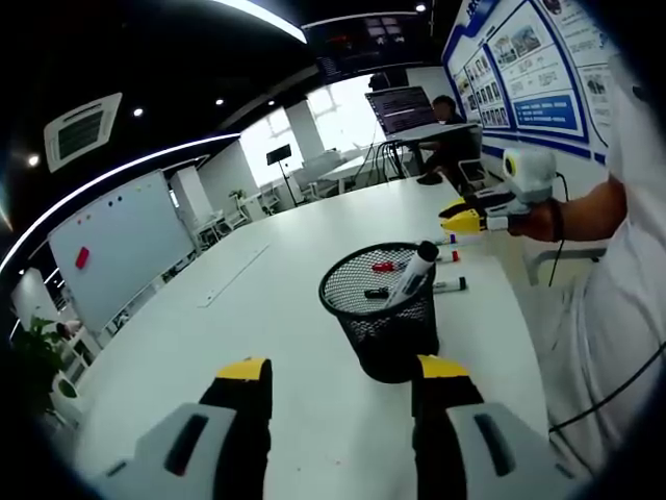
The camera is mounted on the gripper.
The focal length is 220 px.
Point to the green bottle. no green bottle in view
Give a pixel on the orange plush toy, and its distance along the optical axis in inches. not found
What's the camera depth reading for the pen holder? 5.4 in
